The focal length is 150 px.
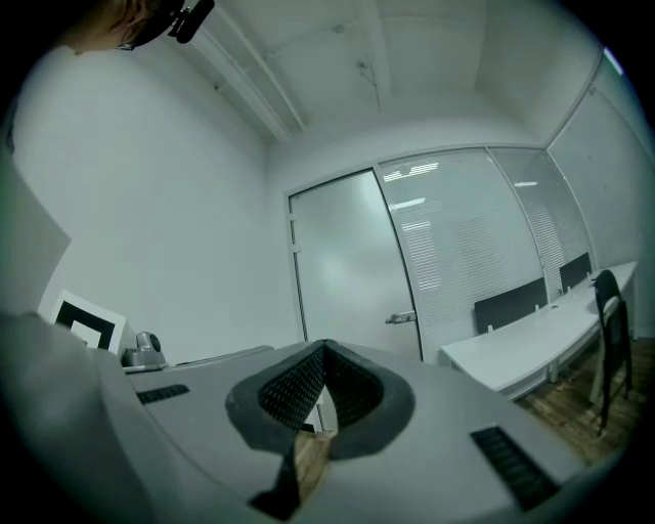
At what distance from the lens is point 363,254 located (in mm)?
1206

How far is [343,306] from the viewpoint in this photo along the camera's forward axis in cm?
119.2

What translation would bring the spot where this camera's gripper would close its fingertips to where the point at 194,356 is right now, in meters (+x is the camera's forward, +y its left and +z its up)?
(0.502, 0.714, -0.457)

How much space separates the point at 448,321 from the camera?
0.910m

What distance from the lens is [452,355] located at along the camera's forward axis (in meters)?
0.715

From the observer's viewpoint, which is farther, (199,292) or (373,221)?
(373,221)

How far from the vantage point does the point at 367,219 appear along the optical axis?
4.072 ft

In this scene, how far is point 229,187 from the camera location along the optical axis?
1.127m

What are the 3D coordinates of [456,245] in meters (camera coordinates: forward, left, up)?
(0.969, -0.982, 0.137)

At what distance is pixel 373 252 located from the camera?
3.891ft

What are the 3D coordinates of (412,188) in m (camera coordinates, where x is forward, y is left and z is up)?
(1.139, -0.723, 0.630)

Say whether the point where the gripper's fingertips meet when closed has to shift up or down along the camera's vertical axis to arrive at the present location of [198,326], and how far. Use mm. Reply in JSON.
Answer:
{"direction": "down", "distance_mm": 311}

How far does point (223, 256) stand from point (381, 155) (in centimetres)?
163.2

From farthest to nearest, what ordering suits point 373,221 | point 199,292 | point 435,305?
point 373,221 → point 435,305 → point 199,292

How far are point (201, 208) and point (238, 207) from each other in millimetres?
382

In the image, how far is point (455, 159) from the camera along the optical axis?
1.034 meters

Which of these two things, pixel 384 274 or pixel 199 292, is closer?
pixel 199 292

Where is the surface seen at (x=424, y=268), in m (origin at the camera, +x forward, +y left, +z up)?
(1.031, -0.712, -0.041)

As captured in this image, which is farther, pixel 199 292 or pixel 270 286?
pixel 270 286

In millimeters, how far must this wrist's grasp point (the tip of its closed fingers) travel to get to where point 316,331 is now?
1236

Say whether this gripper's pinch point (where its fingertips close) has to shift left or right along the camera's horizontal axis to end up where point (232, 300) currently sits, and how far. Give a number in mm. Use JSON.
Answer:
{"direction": "left", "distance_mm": 660}

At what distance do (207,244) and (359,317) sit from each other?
1.207 meters

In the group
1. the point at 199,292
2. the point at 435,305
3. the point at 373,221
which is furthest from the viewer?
the point at 373,221

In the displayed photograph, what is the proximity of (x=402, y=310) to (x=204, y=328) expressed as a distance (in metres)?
1.311

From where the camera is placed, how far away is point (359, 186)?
1.311 metres

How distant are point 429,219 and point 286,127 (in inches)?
79.01

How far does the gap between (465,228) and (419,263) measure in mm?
490
